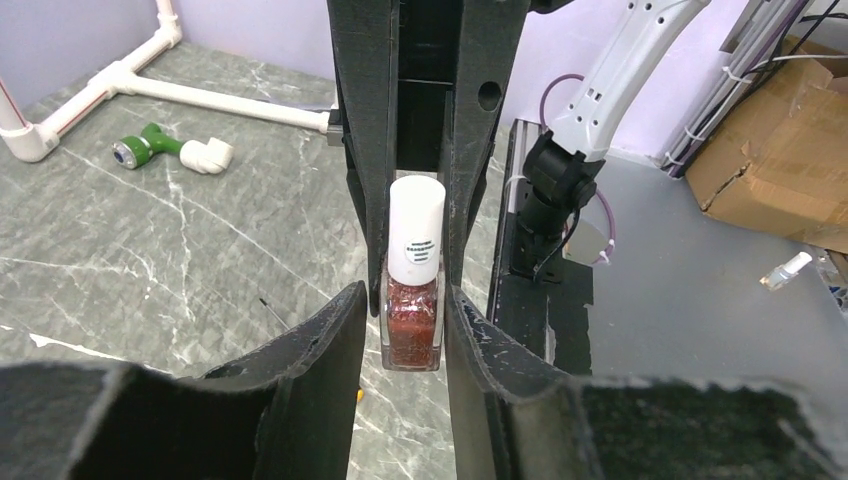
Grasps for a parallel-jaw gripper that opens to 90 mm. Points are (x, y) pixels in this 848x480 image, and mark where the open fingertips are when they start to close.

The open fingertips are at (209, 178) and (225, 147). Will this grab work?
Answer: Yes

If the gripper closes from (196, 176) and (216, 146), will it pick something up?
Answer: Yes

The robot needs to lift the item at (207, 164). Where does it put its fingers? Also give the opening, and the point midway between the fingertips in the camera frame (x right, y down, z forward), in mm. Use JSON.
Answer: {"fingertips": [[176, 155], [236, 165]], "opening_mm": 80, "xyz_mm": [-293, -112, 581]}

